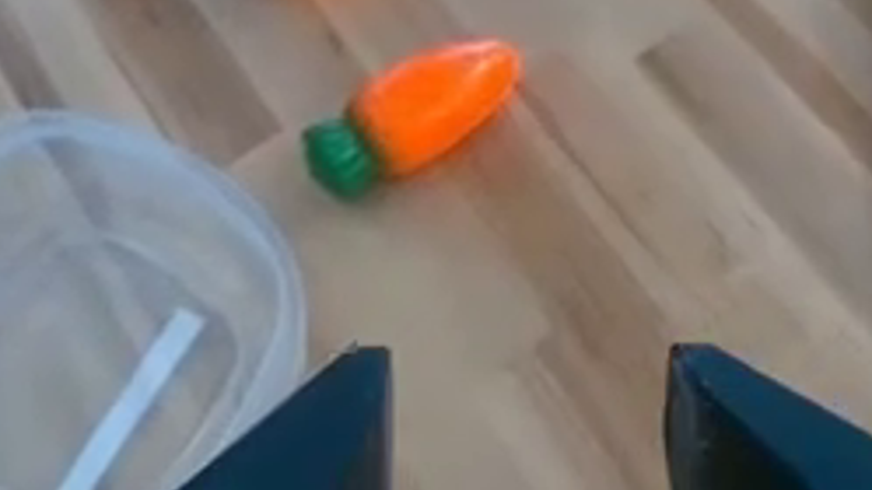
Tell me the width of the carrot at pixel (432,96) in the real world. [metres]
0.038 metres

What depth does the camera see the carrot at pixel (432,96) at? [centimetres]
44.8 centimetres

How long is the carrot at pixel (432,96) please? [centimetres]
9.5 centimetres

